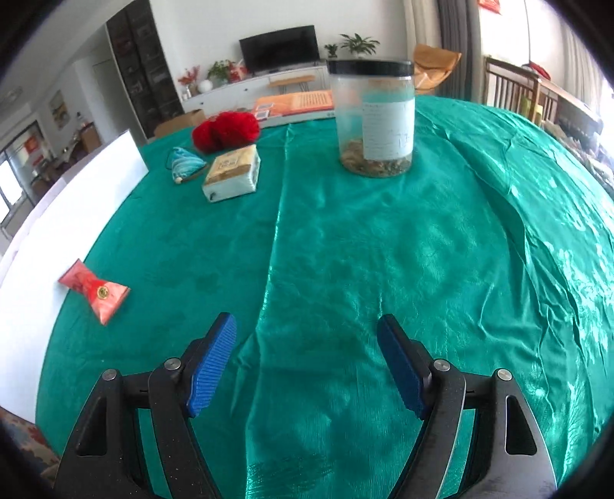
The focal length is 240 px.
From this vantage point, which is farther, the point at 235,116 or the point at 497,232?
the point at 235,116

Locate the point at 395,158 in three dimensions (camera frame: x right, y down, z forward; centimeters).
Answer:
(9.0, -9.4, 20.7)

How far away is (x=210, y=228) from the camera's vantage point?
214 millimetres

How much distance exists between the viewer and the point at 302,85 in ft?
7.160

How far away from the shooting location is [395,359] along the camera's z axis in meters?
0.085

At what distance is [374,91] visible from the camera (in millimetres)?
159

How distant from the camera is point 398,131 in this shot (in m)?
0.185

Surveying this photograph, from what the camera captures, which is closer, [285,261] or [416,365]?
[416,365]

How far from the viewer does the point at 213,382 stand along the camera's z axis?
0.261ft

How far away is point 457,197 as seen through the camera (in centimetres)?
18.7

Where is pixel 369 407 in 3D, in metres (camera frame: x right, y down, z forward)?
(0.034, 0.079, 0.100)

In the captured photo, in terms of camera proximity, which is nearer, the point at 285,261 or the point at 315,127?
the point at 285,261

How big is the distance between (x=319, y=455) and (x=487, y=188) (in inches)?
10.47

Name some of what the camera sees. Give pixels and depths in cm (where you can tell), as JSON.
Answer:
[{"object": "tissue pack", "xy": [232, 173], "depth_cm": 22.6}, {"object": "clear jar", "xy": [376, 119]}, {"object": "red packet", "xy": [96, 292]}, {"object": "blue fabric pouch", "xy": [184, 163], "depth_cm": 28.8}]

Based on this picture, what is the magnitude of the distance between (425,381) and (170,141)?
653 millimetres

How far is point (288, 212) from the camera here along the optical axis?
0.208 metres

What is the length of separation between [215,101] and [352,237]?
120.60 inches

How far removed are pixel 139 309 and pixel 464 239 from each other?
274mm
